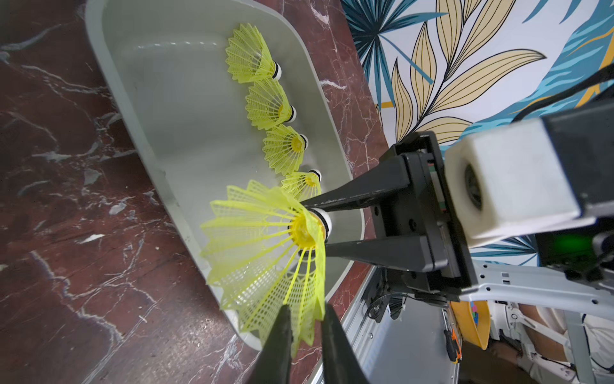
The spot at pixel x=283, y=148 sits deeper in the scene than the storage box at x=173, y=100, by 89 mm.
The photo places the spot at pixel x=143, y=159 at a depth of 162 mm.
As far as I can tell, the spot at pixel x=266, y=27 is 295 mm from the camera.
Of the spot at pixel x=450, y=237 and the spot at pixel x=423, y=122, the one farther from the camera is the spot at pixel x=423, y=122.
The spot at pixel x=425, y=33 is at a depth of 534 mm.
